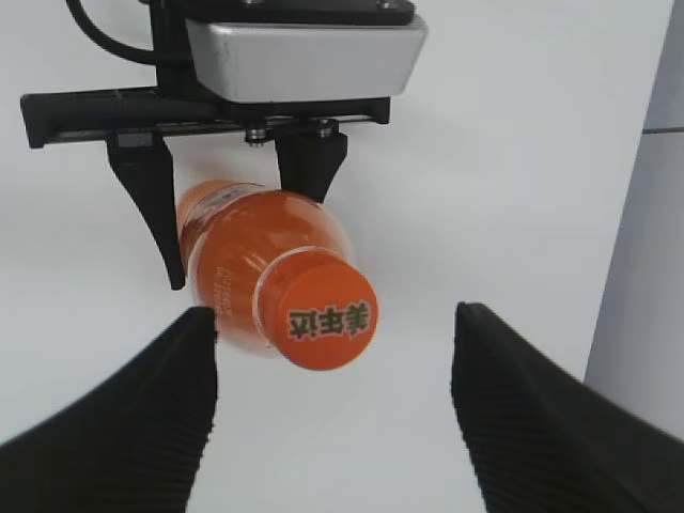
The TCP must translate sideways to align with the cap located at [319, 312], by 0.2 inches left.
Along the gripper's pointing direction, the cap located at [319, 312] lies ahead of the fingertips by 0.5 inches.
